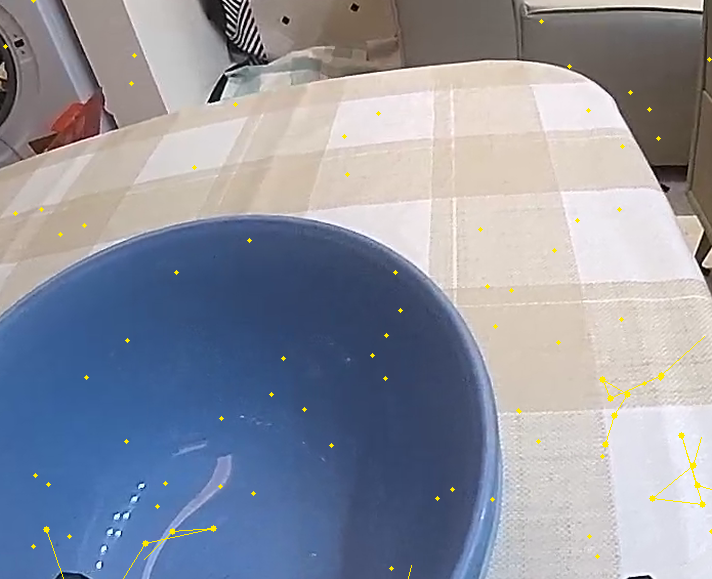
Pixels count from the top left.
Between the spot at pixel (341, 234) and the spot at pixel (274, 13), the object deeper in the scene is the spot at pixel (274, 13).
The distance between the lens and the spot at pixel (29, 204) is 49 cm.
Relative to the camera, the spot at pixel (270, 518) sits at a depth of 19 cm.
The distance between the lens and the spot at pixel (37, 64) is 116 cm.
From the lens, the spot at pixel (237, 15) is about 162 cm away.
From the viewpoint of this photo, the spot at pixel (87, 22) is 114 cm away.
